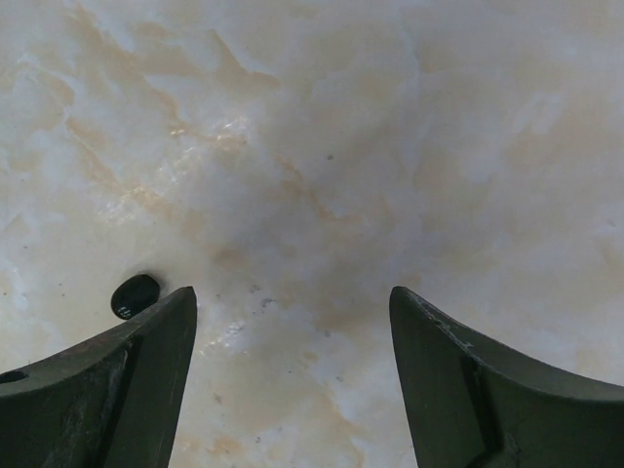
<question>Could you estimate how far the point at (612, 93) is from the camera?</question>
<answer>150 mm</answer>
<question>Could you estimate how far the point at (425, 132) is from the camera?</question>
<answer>151 mm</answer>
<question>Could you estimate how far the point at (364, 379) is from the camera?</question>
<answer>178 mm</answer>
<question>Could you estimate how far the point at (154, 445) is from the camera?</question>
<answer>103 mm</answer>
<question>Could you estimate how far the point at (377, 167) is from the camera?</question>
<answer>154 mm</answer>
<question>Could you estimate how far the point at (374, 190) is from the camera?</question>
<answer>157 mm</answer>
